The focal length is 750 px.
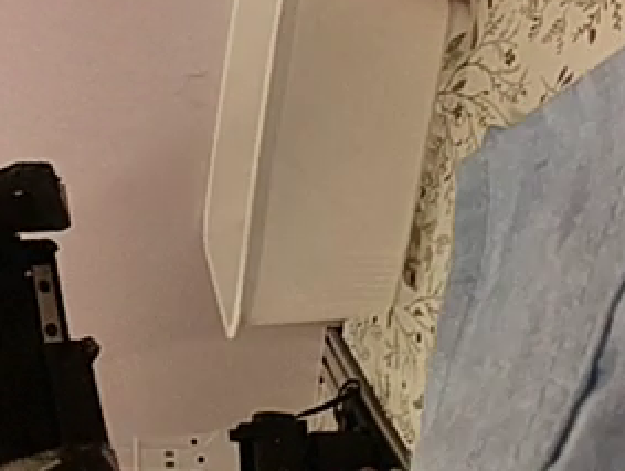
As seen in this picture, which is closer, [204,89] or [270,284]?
[270,284]

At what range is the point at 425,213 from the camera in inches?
26.52

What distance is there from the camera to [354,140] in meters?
0.61

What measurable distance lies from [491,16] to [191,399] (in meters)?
0.61

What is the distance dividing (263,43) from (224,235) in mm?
216

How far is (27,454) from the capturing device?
0.964 feet

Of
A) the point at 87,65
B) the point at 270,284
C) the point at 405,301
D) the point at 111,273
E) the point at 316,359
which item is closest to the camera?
the point at 270,284

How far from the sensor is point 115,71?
2.595 feet

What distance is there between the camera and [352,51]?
581 millimetres

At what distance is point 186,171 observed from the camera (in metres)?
0.85

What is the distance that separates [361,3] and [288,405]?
0.59 m

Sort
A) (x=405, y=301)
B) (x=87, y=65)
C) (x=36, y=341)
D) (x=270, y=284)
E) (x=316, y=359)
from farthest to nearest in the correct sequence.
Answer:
(x=316, y=359) > (x=87, y=65) > (x=405, y=301) > (x=270, y=284) > (x=36, y=341)

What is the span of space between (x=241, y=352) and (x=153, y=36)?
15.75 inches

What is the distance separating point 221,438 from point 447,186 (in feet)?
1.04

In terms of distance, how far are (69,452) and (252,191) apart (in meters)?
0.33

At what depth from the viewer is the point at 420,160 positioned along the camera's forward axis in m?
0.64

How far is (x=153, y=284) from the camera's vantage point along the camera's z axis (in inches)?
34.82

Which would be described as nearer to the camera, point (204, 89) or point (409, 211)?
point (409, 211)

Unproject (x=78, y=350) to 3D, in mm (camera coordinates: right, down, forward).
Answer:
(-100, 49, 309)

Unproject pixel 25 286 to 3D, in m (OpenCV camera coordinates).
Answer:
(-0.125, 0.023, 0.313)

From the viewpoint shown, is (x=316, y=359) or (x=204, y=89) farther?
(x=316, y=359)

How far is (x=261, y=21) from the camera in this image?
776 millimetres

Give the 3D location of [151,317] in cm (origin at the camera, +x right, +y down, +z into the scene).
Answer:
(-19.6, 9.9, 89.8)
